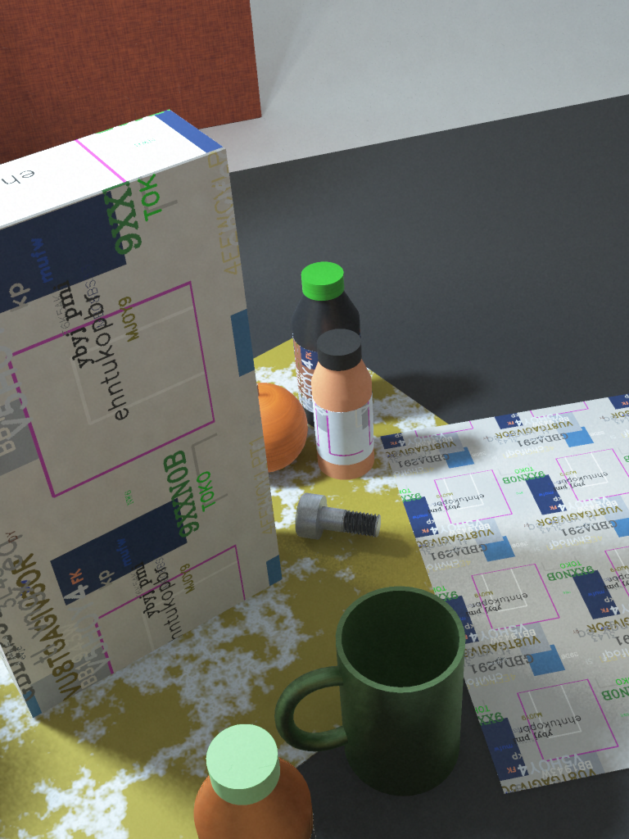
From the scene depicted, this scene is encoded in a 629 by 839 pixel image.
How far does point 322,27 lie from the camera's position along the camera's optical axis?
10.773 ft

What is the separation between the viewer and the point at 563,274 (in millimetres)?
923

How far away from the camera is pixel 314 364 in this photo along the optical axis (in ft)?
2.44

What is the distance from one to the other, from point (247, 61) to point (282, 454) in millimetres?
2205

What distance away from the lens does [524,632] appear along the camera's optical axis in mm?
630

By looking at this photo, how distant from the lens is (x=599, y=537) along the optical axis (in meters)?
0.68

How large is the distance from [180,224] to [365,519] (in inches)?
10.79

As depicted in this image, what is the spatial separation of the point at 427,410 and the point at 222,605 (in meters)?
0.24

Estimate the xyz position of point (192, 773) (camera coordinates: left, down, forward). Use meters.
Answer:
(0.068, 0.199, 0.572)

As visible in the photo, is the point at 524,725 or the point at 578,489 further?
the point at 578,489

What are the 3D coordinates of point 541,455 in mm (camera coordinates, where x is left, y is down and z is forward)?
(-167, 26, 747)

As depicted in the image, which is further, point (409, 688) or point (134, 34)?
point (134, 34)

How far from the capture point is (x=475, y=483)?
2.392ft

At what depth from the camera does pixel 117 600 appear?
0.59 meters

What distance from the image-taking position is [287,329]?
2.907 feet

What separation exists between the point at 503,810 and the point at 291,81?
2716 mm

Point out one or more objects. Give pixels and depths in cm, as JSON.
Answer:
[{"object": "mug", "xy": [382, 718], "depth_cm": 50.7}]

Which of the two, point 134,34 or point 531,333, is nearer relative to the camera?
point 531,333
